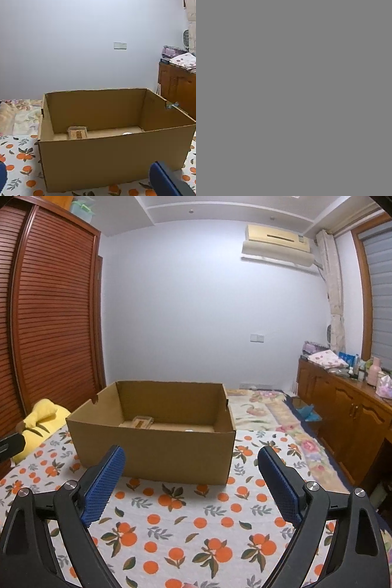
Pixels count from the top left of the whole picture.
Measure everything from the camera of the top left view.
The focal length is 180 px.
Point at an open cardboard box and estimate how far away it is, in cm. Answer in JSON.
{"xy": [115, 151], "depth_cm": 29.1}
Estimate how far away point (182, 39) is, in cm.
214.9
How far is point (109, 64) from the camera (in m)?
2.219
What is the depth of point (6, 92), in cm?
220.0
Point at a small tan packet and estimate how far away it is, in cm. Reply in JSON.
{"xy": [77, 132], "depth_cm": 48.7}
